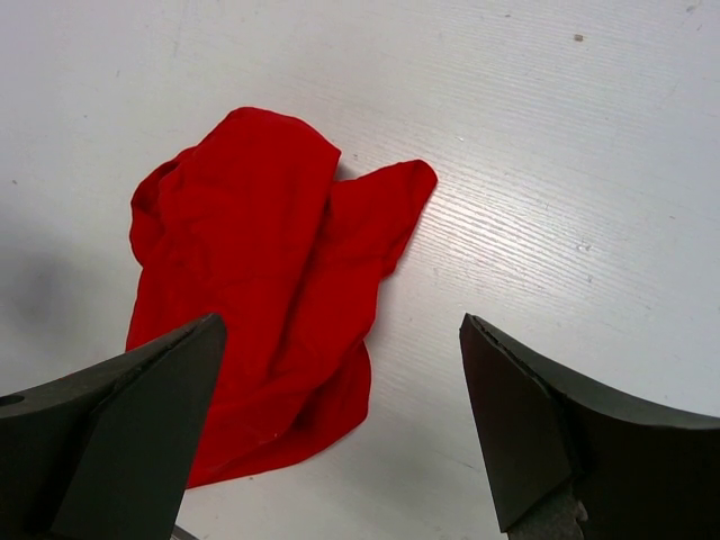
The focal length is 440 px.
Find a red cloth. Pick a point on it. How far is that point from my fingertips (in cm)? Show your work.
Where the fingertips would meet: at (341, 325), depth ≈ 14.9 cm
Red cloth: at (245, 233), depth ≈ 29.6 cm
Ahead = object depth - fingertip depth = 29.6 - 14.9 = 14.7 cm
Right of the fingertips ≈ -7.1 cm
Down from the fingertips ≈ -4.6 cm
Straight-line distance = sqrt(ahead^2 + right^2 + down^2) = sqrt(14.7^2 + (-7.1)^2 + (-4.6)^2) = 17.0 cm
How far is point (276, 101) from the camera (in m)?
0.38
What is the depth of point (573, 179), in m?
0.32
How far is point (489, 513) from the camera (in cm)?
31.2
